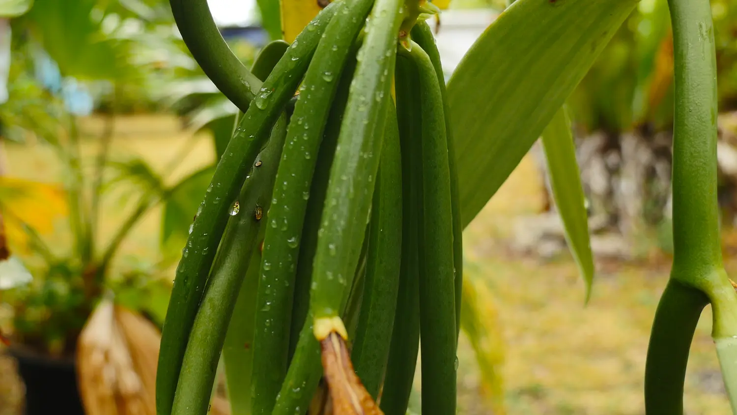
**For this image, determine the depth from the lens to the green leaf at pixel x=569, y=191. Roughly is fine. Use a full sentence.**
The range from the camera to the green leaf at pixel x=569, y=191 is 37 cm.

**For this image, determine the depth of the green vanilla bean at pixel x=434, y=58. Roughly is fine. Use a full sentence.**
The range from the camera to the green vanilla bean at pixel x=434, y=58 is 30 cm.

